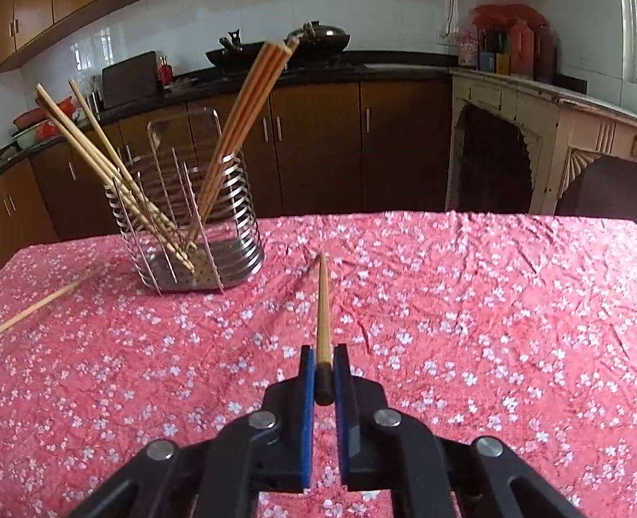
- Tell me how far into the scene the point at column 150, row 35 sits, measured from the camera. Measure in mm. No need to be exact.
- 1451 millimeters.
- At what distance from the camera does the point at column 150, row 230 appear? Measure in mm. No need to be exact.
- 307 millimeters.
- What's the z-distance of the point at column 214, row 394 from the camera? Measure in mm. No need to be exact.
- 220 millimeters.
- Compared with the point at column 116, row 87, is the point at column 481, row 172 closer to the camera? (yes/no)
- Yes.
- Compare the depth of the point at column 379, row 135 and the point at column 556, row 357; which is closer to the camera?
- The point at column 556, row 357.
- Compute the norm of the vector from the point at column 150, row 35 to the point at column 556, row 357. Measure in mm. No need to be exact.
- 2242 millimeters.
